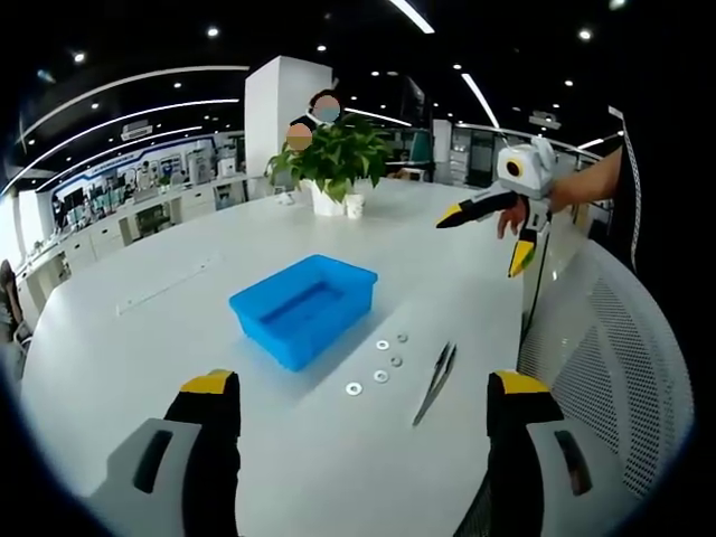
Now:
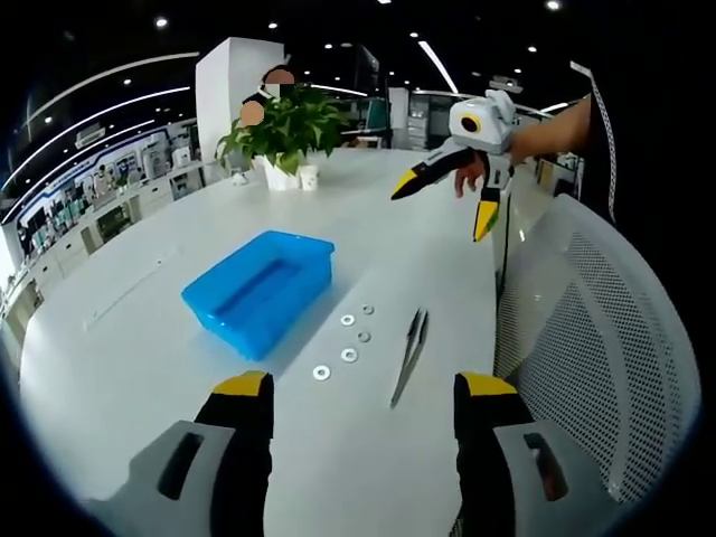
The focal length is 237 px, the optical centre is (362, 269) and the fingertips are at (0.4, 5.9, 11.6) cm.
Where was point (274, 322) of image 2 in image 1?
[316, 339]
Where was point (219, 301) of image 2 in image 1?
[265, 312]
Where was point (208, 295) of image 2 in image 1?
[255, 305]
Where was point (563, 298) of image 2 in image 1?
[581, 340]
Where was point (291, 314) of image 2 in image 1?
[331, 334]
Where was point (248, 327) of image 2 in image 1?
[293, 340]
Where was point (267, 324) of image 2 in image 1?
[310, 340]
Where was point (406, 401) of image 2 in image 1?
[428, 422]
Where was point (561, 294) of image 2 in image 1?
[580, 337]
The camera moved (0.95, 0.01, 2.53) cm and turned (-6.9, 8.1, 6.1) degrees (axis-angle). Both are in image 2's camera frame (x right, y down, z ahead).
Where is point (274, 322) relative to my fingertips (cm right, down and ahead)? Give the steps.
In image 1: (316, 339)
Lens distortion: too large to triangulate
Depth ≈ 21.7 cm
Right of the camera ≈ -8.6 cm
Down from the camera ≈ 5.2 cm
From the fingertips = (right, down, depth) − fingertips = (-8.6, 5.2, 21.7) − (0.4, 5.9, 11.6) = (-9.0, -0.7, 10.1) cm
Between the fingers? no
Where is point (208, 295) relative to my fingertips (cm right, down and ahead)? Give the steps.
In image 1: (255, 305)
Lens distortion: too large to triangulate
Depth ≈ 24.6 cm
Right of the camera ≈ -19.0 cm
Down from the camera ≈ 3.2 cm
From the fingertips = (right, down, depth) − fingertips = (-19.0, 3.2, 24.6) − (0.4, 5.9, 11.6) = (-19.4, -2.7, 13.0) cm
Between the fingers? no
